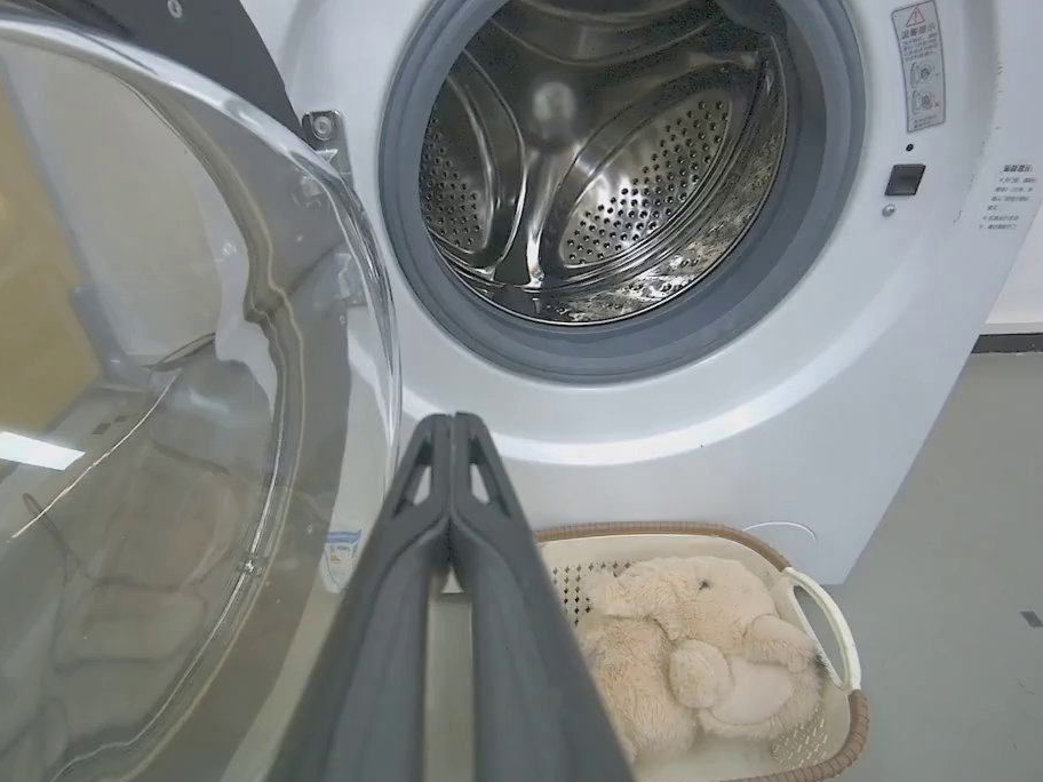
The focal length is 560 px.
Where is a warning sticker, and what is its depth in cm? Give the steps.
Pixel: (1009, 204)
Edges: (1000, 230), (1025, 164)
Size in the image = sqrt((1025 - 1000)^2 + (230 - 164)^2) = 71 px
True size: about 4.6 cm
Distance from the camera = focal length * true size / size in the image = 560 * 4.6 / 71 = 36.3 cm
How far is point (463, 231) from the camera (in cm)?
79.8
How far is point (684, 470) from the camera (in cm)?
53.5
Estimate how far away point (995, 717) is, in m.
0.53
